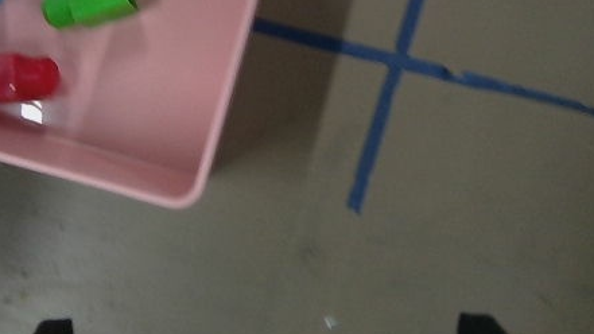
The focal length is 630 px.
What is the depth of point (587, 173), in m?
0.396
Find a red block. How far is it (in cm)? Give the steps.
Position in the image: (2, 77)
Opposite edges: (11, 54), (11, 101)
Size in pixels = 101 - 54 = 47 px
Real size: about 3.0 cm
Distance from the camera = focal length * real size / size in pixels = 630 * 3.0 / 47 = 40.2 cm
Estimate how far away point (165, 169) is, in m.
0.420
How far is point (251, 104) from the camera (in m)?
0.422
